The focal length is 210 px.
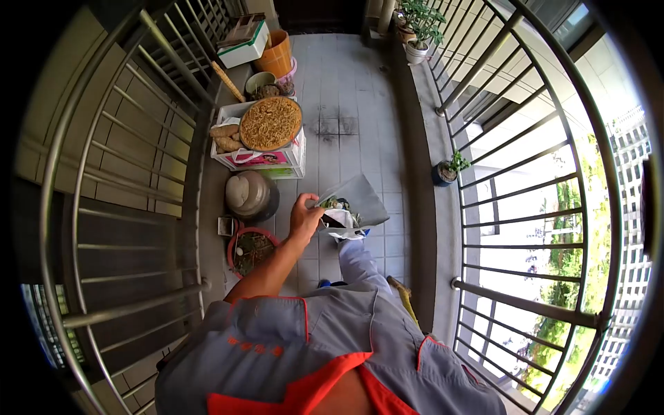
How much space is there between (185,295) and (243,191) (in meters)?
0.775

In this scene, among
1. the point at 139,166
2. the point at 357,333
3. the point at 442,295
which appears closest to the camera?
the point at 357,333

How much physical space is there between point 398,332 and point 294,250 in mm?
295

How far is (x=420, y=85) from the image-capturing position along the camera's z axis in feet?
4.452

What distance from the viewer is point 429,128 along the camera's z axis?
1.301 m

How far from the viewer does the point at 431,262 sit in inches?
49.87

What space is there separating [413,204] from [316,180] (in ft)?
2.348

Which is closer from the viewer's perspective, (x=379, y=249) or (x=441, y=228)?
(x=441, y=228)

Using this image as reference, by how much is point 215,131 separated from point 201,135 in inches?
12.28

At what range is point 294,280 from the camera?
1354mm

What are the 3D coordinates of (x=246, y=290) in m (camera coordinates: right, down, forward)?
(-0.191, 0.178, 0.408)

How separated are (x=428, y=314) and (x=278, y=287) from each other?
1.231 meters

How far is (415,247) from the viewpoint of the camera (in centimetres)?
142.5

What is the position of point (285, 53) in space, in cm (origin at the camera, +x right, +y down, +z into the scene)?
(-38.4, -122.0, 130.5)

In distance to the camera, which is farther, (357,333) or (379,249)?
(379,249)

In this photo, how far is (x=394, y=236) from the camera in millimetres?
1500

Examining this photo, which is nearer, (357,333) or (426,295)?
(357,333)

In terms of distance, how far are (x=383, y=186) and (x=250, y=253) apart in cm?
103.6

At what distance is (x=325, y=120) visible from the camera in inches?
62.10

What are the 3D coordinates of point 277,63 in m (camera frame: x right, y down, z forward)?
(-0.433, -1.097, 1.296)

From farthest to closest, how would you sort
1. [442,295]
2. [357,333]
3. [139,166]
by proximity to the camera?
1. [139,166]
2. [442,295]
3. [357,333]

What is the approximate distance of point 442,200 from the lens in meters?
1.232

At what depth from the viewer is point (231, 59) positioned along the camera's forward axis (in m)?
1.308
